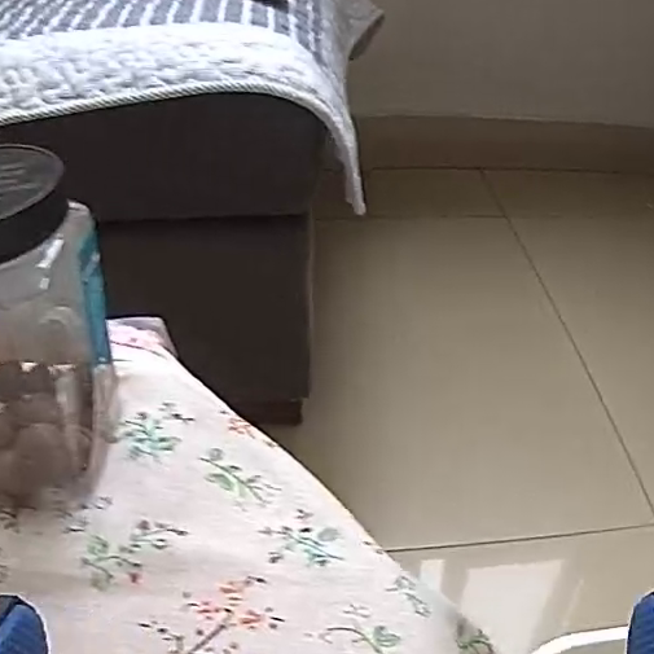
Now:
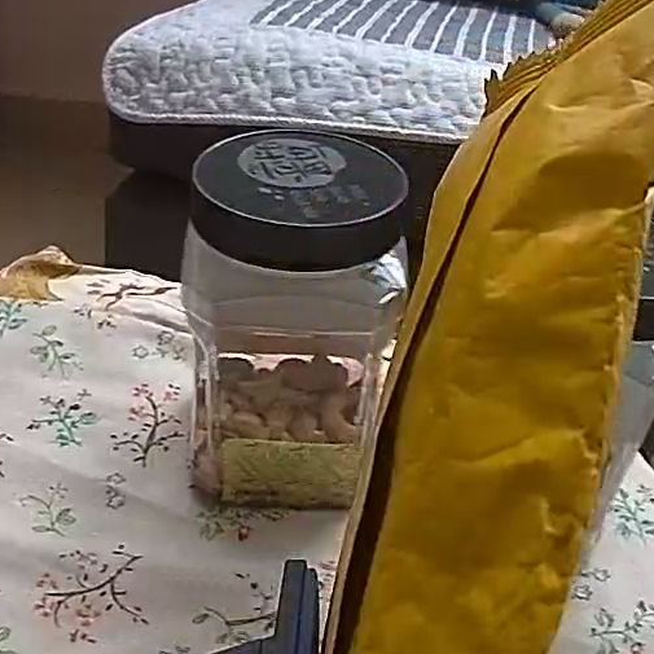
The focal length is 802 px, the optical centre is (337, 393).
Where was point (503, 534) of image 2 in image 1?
moved
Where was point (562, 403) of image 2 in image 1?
moved
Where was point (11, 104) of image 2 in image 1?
out of view
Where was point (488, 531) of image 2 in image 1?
moved
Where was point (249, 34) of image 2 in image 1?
out of view
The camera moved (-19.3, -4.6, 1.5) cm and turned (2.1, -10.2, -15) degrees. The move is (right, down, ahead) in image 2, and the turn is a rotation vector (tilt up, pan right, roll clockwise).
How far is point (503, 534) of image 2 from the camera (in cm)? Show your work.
Match in image 1: it moved, so can't triangulate
Depth ≈ 6.4 cm
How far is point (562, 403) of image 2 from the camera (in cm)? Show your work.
Match in image 1: it moved, so can't triangulate
Depth ≈ 6.4 cm
